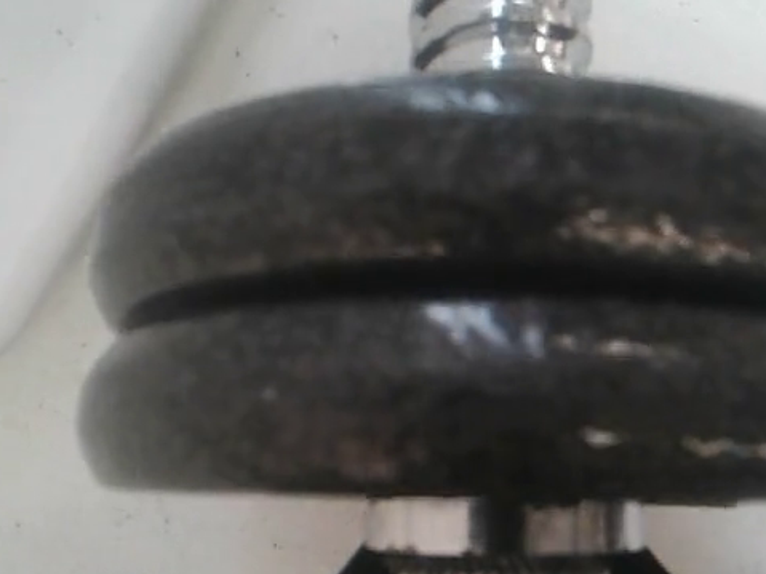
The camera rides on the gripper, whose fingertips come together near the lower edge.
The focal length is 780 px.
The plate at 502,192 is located 7.3 cm from the end effector's fingertips.
